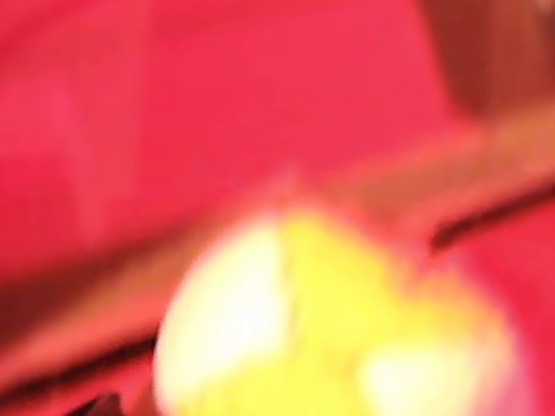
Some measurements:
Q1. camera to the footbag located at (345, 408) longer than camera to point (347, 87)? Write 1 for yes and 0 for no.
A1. 0

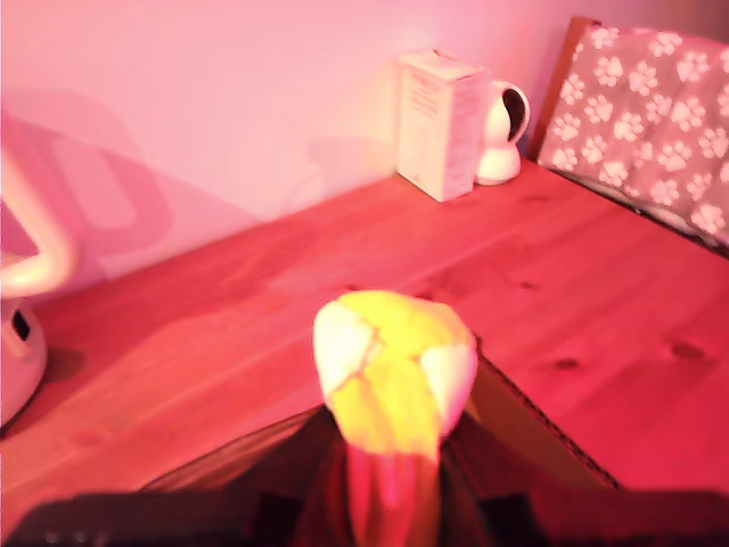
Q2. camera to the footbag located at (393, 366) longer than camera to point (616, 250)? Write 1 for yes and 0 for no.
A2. 0

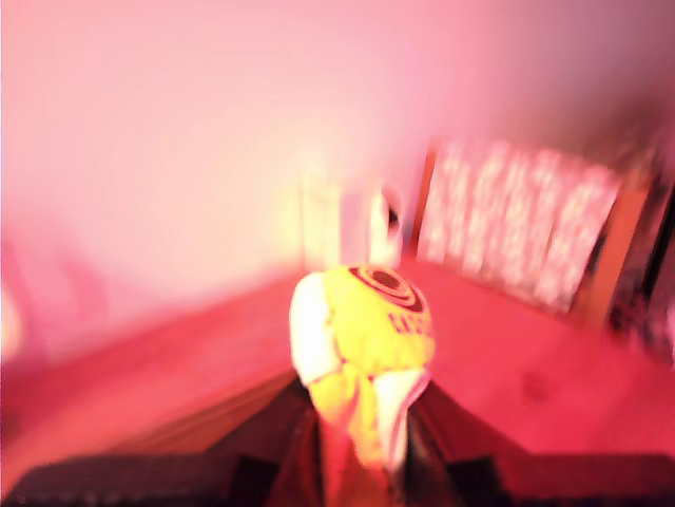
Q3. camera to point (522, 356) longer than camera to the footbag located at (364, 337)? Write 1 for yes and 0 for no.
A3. 1

